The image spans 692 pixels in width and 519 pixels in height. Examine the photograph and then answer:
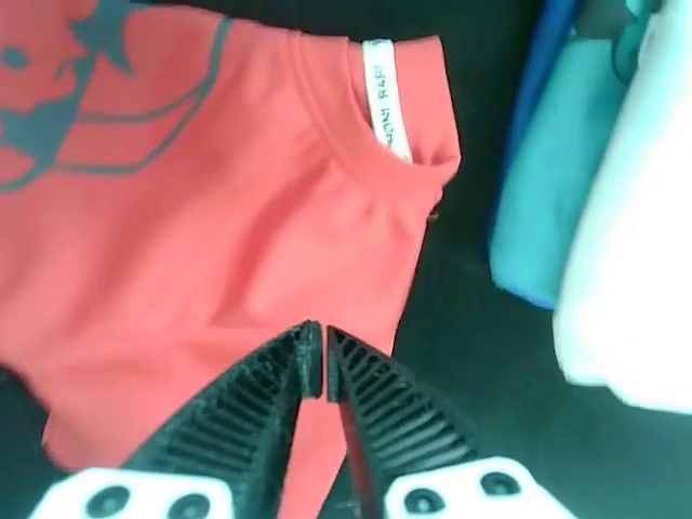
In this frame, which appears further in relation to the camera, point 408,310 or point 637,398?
point 408,310

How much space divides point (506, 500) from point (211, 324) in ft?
0.482

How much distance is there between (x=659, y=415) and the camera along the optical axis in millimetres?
229

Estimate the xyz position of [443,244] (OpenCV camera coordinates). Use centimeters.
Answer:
(4.6, -0.3, 22.0)

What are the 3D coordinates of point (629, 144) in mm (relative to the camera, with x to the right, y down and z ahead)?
(92, -34, 156)

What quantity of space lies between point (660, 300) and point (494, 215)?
0.071 meters

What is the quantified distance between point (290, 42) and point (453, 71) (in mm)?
74

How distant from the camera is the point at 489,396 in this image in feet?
0.739

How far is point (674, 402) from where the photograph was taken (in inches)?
6.08

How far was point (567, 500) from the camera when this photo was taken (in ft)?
0.752

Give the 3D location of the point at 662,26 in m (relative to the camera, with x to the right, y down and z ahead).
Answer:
(0.104, -0.073, 0.158)

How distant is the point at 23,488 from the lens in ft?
0.709

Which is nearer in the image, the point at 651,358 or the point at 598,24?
the point at 651,358

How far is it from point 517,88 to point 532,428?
0.505 ft

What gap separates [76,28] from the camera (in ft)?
0.632

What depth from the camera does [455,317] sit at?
0.728ft

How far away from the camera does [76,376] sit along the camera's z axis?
195 millimetres

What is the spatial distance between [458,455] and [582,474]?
7.25 inches

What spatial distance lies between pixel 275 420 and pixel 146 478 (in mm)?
25

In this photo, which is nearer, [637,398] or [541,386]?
[637,398]

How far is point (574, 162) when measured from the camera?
0.185 meters
